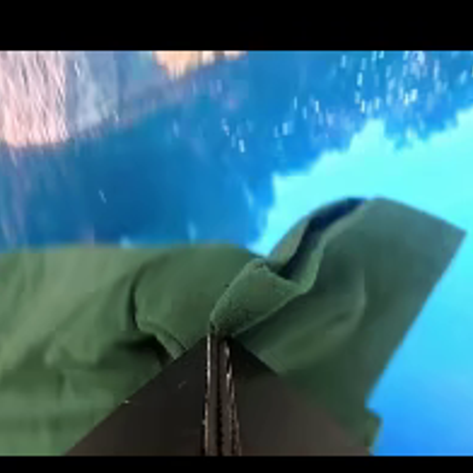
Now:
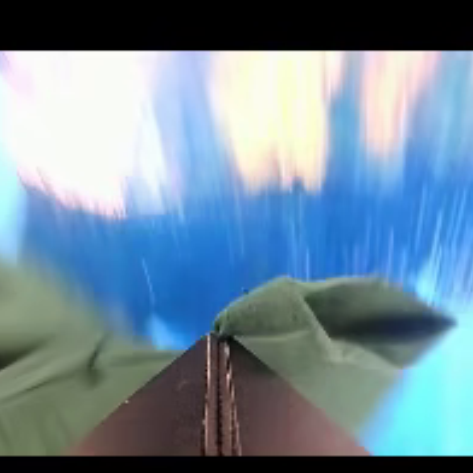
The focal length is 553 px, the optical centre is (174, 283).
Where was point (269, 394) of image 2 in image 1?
on the gripper
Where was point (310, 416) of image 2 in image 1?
on the gripper
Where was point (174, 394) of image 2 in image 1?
on the gripper
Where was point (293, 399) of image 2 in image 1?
on the gripper
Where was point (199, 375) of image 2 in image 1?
on the gripper
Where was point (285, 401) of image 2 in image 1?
on the gripper
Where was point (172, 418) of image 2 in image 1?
on the gripper
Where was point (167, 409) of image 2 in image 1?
on the gripper
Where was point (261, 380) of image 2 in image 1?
on the gripper
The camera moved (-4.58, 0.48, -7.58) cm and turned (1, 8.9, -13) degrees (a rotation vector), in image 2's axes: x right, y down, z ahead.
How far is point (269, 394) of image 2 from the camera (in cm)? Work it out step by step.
Same point in image 1: it moves with the camera, so can't triangulate
Estimated depth ≈ 12.0 cm
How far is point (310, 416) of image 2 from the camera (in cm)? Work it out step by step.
Same point in image 1: it moves with the camera, so can't triangulate
Estimated depth ≈ 10.9 cm
